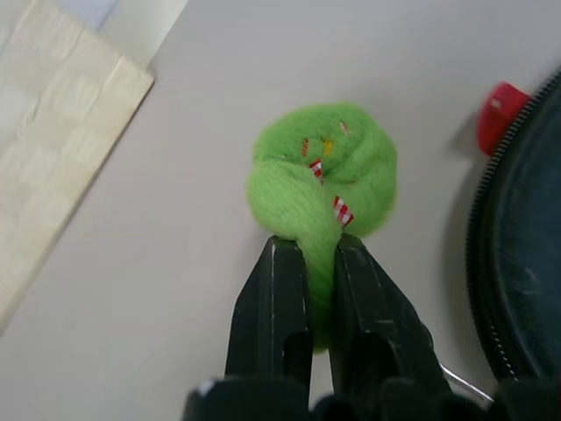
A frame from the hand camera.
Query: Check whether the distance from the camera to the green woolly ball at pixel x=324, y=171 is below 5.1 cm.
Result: No.
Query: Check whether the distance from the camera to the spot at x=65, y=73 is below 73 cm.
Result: Yes.
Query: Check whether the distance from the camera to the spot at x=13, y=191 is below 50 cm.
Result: Yes.
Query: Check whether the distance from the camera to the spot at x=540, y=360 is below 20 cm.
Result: Yes.
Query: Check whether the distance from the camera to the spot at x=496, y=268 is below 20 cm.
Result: Yes.
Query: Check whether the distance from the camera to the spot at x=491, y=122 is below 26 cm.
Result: Yes.
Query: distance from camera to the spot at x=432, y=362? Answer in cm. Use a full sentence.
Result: The z-distance from the camera to the spot at x=432, y=362 is 6.2 cm.
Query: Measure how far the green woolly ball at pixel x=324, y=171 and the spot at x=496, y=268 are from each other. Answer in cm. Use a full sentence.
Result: The segment joining the green woolly ball at pixel x=324, y=171 and the spot at x=496, y=268 has a length of 6.8 cm.
